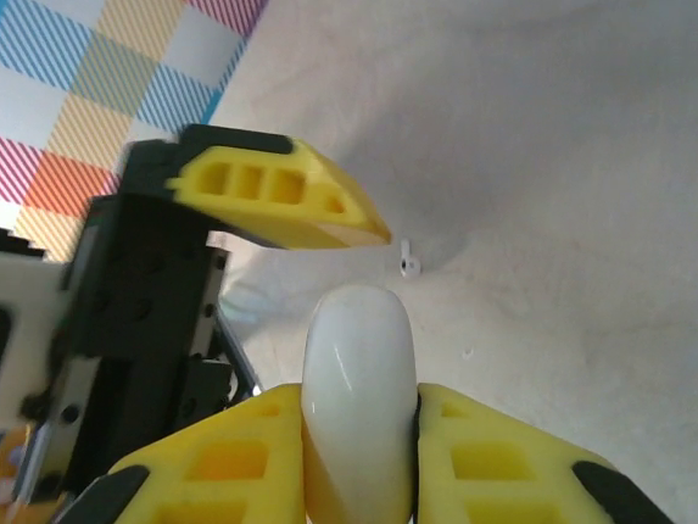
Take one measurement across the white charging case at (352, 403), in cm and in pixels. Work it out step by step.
Actual span ≈ 1.9 cm
Opposite edges: (301, 403), (417, 403)
Span in pixels = 417 - 301 = 116 px
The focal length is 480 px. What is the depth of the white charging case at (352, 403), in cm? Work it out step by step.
Depth = focal length * actual span / span in pixels = 480 * 1.9 / 116 = 7.9 cm
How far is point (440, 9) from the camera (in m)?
0.394
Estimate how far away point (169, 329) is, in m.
0.169
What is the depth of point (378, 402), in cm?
7.5
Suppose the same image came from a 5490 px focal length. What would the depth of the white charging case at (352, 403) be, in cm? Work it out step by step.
Depth = focal length * actual span / span in pixels = 5490 * 1.9 / 116 = 89.9 cm
